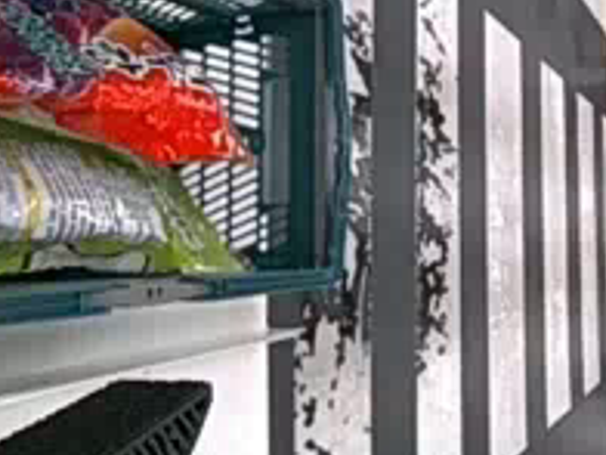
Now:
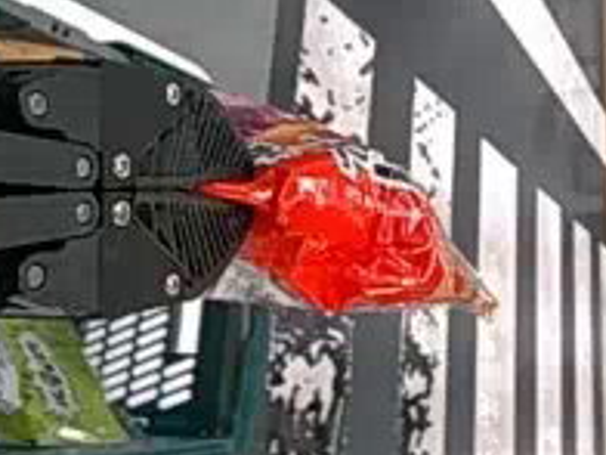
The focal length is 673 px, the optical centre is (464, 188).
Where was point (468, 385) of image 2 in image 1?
[480, 253]
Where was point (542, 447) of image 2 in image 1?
[550, 308]
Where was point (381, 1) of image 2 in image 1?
out of view
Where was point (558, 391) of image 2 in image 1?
[563, 258]
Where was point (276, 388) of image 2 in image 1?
hidden
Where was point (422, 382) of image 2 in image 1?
[437, 251]
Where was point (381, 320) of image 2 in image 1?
[397, 194]
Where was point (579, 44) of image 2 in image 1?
out of view
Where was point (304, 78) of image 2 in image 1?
out of view
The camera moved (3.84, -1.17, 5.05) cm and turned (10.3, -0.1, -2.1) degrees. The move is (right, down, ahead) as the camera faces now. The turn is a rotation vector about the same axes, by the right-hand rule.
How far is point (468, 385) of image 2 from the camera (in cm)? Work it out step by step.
Match in image 1: (480, 253)
Lens distortion: small
Corrected for the turn = (480, 253) rotated by (-10.3, 0.1, 2.1) degrees = (477, 379)
Shift in x = 477 − 468 = 9 px, too small to triangulate
Depth by eye ≈ 294.0 cm
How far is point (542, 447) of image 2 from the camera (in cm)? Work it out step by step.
Match in image 1: (550, 308)
Lens distortion: small
Corrected for the turn = (550, 308) rotated by (-10.3, 0.1, 2.1) degrees = (549, 442)
Shift in x = 549 − 542 = 7 px, too small to triangulate
Depth by eye ≈ 385.4 cm
